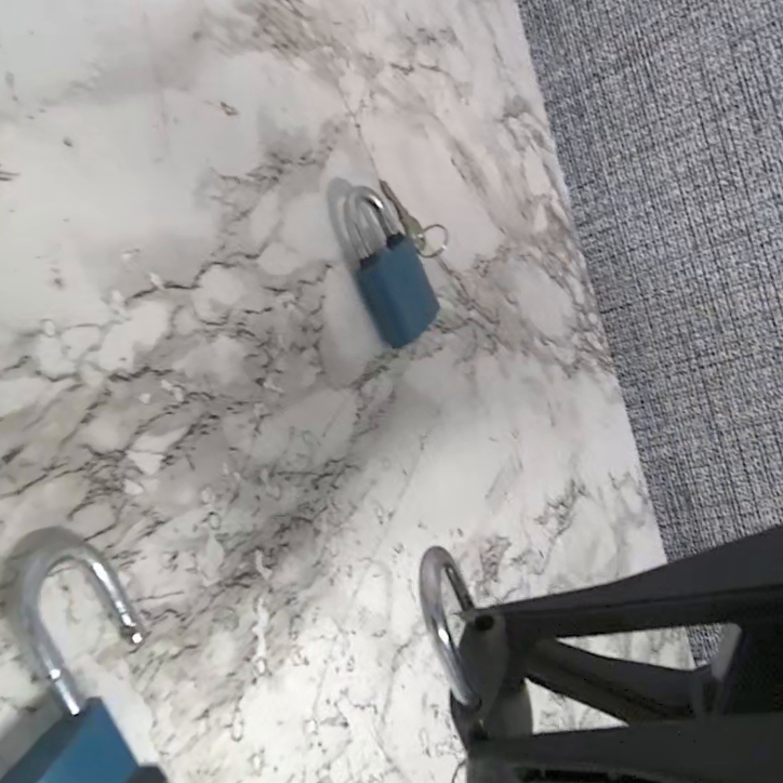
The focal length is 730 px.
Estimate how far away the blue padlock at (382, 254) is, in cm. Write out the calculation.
Physical span ≈ 7.5 cm
Edge pixels: (357, 187), (415, 339)
Span in pixels = √((415 - 357)² + (339 - 187)²) = 163 px
Distance from the camera = focal length · physical span / span in pixels = 730 · 7.5 / 163 = 33.6 cm
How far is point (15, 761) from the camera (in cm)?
17.0
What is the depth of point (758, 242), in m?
0.63
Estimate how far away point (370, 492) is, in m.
0.31
